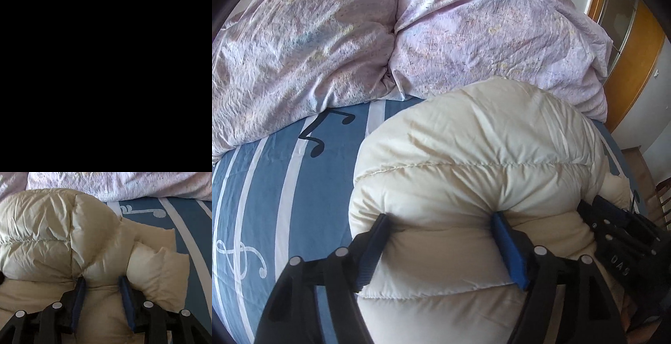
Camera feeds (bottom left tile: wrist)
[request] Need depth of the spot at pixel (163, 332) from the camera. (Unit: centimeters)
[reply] 5.5 cm.
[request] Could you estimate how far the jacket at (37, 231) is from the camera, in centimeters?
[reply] 10.1 cm.
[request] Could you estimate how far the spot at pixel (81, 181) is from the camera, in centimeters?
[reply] 23.9 cm.
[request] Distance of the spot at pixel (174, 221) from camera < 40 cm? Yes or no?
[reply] Yes.
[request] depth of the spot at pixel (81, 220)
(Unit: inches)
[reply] 4.0 in.
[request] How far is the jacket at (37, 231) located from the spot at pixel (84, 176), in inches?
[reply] 7.9 in.
